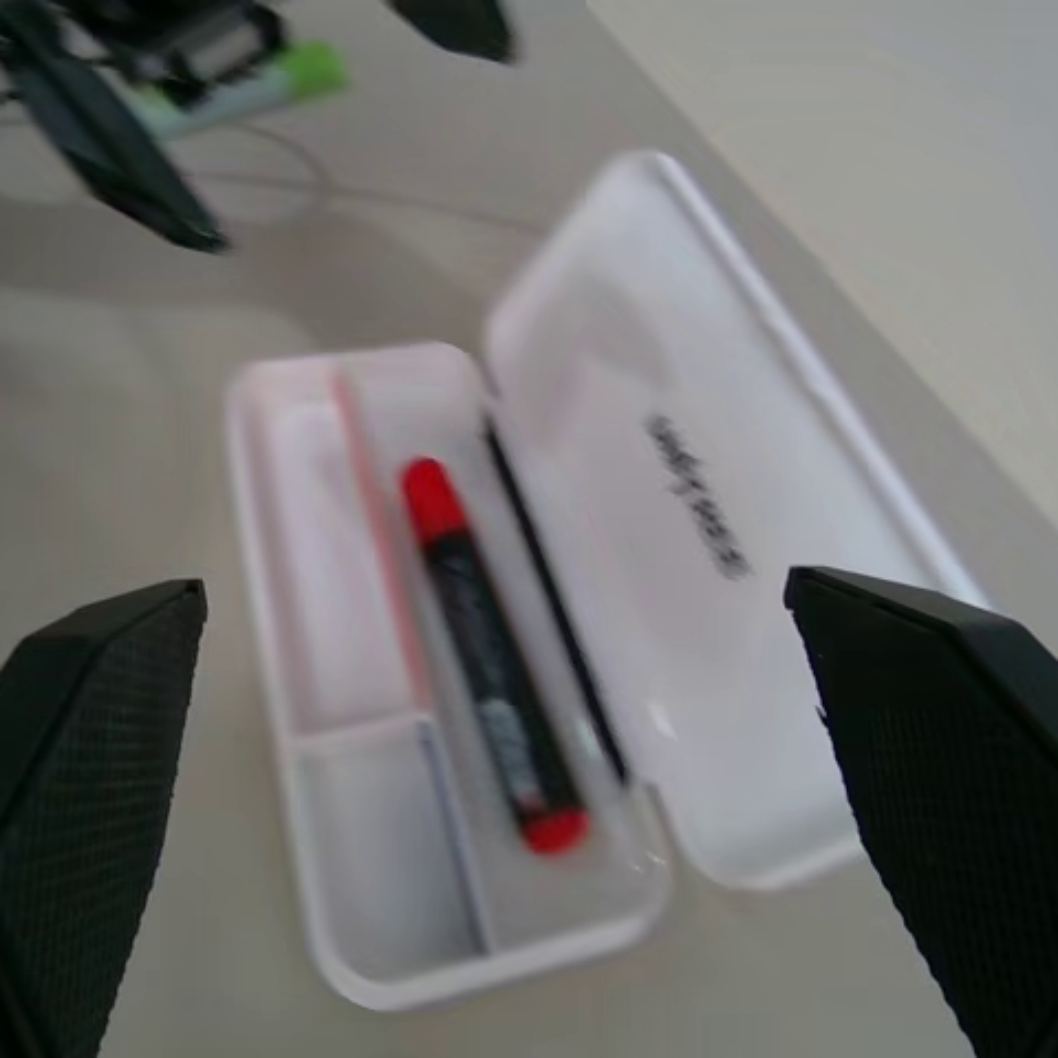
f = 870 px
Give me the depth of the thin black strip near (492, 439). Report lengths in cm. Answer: approximately 28.9 cm
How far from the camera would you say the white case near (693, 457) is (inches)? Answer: approximately 9.0 in
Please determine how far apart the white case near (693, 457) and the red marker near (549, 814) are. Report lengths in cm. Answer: approximately 9.8 cm
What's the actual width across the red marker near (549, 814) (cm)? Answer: approximately 1.6 cm
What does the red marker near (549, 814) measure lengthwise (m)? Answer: approximately 0.122 m
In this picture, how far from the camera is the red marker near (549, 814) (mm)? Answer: approximately 210 mm
